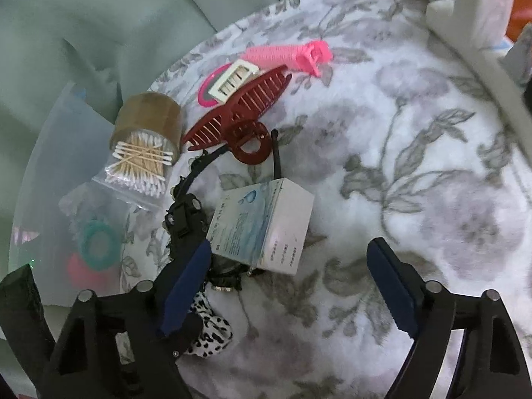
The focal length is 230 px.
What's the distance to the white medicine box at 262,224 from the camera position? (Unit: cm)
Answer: 10.8 centimeters
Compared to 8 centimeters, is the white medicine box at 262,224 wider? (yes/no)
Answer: no
